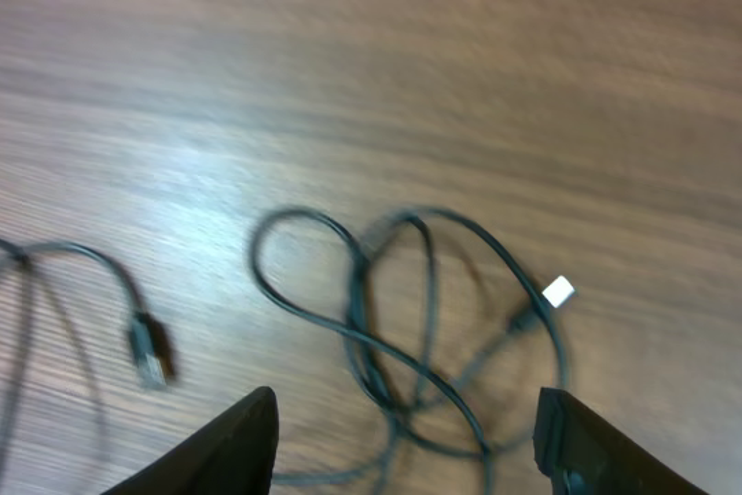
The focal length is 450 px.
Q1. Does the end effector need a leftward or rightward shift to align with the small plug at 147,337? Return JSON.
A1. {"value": "left"}

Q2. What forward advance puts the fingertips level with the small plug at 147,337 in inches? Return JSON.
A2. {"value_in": 3.5}

